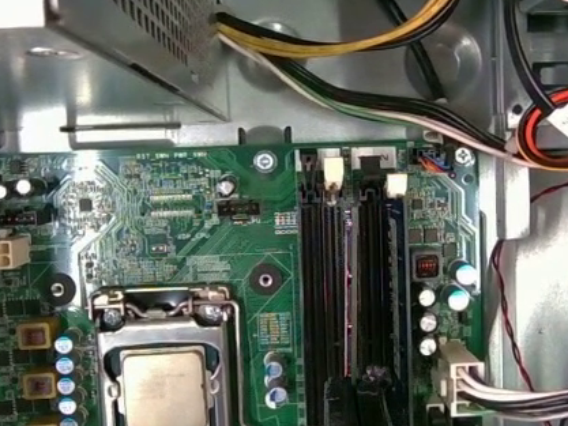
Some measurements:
Estimate the camera's range to point (x=161, y=335). Tell me briefly.

Somewhere near 19.7 centimeters.

Is point (x=176, y=267) nearer the camera than point (x=55, y=116), or is it the reverse? Tell me briefly.

Point (x=55, y=116), it seems.

How far into the scene is point (x=40, y=97), counting from the camera? Tell me briefly.

The camera is 11.4 centimeters from point (x=40, y=97).

